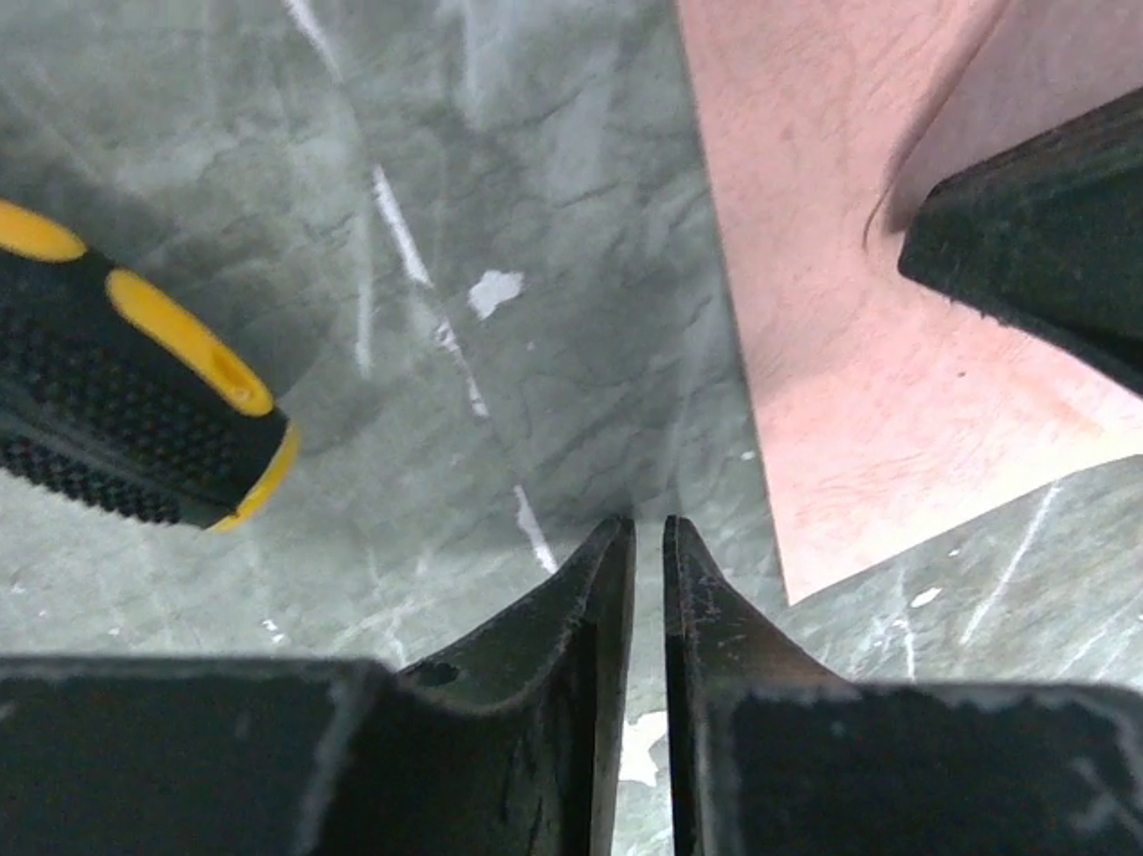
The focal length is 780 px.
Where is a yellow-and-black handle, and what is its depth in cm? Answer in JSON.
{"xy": [83, 386], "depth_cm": 8.1}
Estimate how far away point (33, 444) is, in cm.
8.1
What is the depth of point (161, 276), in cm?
9.9
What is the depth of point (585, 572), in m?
0.109
